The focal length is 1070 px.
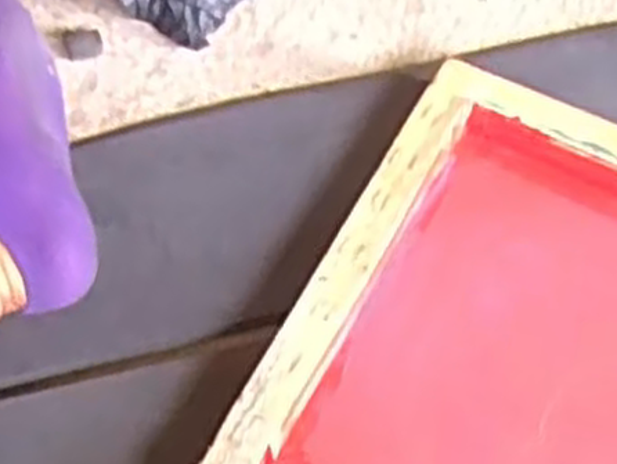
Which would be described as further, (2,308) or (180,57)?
(180,57)

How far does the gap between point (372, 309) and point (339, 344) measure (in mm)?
34

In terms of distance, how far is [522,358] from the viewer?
0.681m

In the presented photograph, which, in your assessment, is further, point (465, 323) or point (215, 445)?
point (465, 323)

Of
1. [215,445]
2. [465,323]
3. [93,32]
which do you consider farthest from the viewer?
[93,32]

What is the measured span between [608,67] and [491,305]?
205mm

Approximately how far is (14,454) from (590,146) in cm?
40.4

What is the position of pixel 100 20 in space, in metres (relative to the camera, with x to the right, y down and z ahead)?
(-0.158, -0.160, 0.794)

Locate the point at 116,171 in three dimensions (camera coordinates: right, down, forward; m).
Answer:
(-0.130, -0.041, 0.719)

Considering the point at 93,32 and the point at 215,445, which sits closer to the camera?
the point at 215,445

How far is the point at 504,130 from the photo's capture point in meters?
0.733

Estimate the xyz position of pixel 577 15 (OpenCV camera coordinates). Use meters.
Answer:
(0.202, -0.163, 0.809)

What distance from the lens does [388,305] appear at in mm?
688

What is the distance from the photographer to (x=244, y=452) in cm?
60.8

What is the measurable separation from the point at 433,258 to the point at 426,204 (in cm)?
3.8

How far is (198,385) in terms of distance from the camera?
2.098ft

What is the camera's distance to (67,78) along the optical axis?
30.29 inches

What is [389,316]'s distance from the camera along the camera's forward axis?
2.246 feet

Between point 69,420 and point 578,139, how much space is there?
1.195 ft

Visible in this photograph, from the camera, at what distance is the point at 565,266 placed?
70.4 cm

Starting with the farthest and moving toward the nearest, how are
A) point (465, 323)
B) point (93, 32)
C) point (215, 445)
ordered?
1. point (93, 32)
2. point (465, 323)
3. point (215, 445)

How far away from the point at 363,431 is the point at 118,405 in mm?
146

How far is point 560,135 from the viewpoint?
0.704 meters
